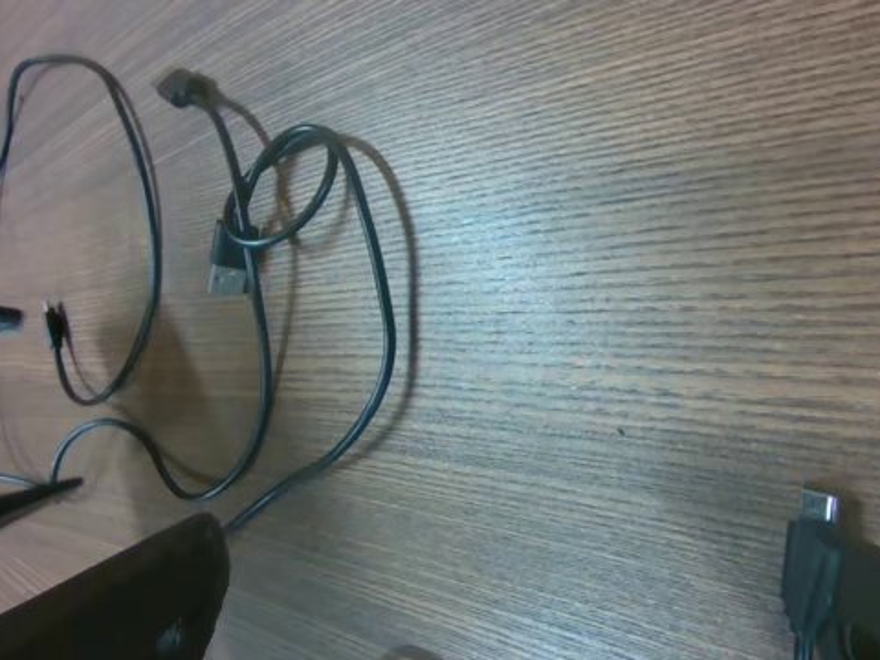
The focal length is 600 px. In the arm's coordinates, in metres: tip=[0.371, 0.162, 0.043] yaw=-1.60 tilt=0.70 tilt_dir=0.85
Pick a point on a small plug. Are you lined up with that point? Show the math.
Small plug: at (52, 312)
Going straight down, the gripper lands at: (643, 474)
Error right in the image ~ -0.356 m
Error up in the image ~ 0.040 m
Image right, in the arm's axes = (cos(yaw), sin(yaw)) = (cos(-1.60), sin(-1.60)) = (-0.029, -1.000)
Image up, in the arm's axes = (-sin(yaw), cos(yaw)) = (1.000, -0.029)
Move = error right * image right + error up * image up = -0.356 * (-0.029, -1.000) + 0.040 * (1.000, -0.029) = (0.050, 0.355) m
Goal = tip + move = (0.371, 0.162) + (0.050, 0.355) = (0.421, 0.517) m
Length of the move = sqrt(0.050**2 + 0.355**2) = 0.359 m
Lined up (within 0.02 m)? 0.359 >= 0.02, so no
